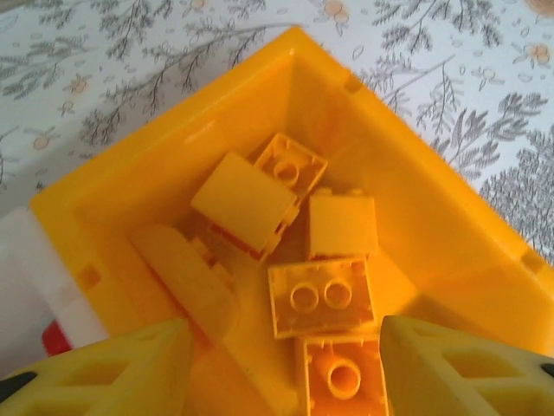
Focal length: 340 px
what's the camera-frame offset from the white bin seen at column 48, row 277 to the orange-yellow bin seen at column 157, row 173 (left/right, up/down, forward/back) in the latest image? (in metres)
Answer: Right: 0.027 m / up: 0.036 m / forward: 0.023 m.
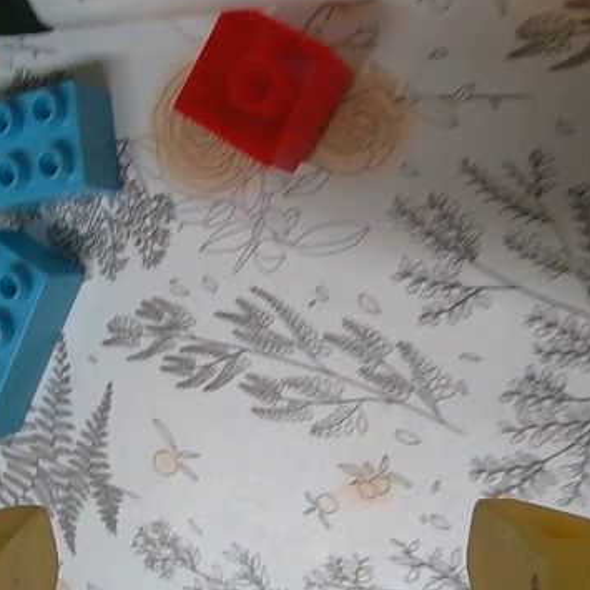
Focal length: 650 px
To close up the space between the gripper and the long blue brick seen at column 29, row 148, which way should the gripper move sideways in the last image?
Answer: Left.
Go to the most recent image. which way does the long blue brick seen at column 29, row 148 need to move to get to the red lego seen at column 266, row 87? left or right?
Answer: Right.
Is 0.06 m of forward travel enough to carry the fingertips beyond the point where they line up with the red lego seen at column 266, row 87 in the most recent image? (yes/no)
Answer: No.
